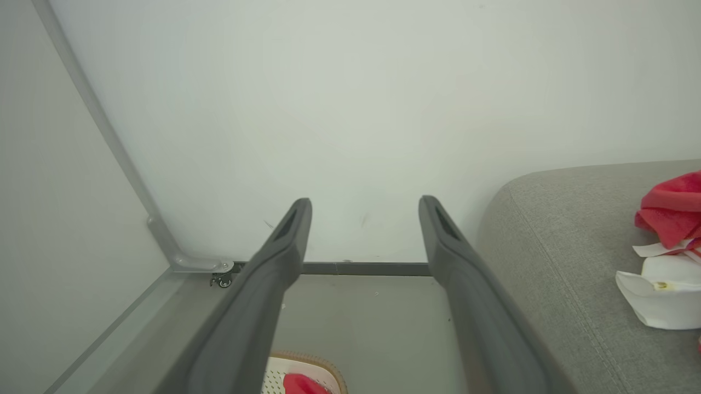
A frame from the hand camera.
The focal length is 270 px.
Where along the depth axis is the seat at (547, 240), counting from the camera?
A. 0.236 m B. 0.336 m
B. 0.336 m
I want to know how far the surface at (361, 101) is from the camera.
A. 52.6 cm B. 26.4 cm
A. 52.6 cm
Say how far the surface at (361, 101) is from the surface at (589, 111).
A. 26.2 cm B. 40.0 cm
B. 40.0 cm
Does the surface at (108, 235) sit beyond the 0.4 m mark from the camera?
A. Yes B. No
A. Yes
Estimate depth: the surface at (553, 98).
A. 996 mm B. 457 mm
B. 457 mm
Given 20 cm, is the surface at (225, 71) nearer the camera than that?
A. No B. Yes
A. No
